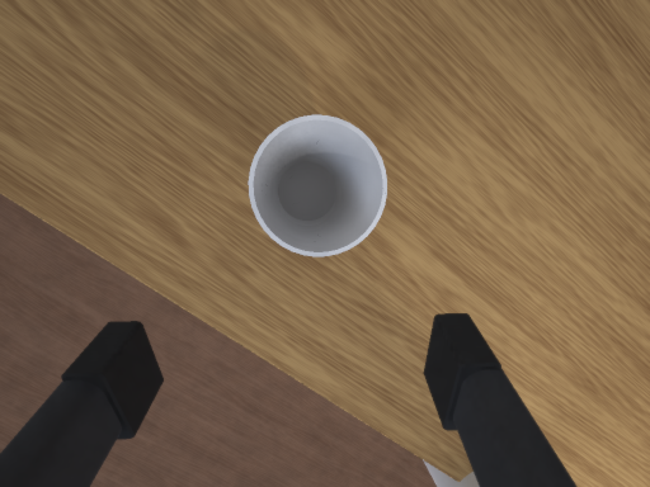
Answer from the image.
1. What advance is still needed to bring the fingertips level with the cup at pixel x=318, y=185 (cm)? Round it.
22
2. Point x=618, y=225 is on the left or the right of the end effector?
right
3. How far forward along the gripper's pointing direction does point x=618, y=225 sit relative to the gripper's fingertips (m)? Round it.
0.25
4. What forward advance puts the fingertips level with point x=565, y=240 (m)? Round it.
0.24
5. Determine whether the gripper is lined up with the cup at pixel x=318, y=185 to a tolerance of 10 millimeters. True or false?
False
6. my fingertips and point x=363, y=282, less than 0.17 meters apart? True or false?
False
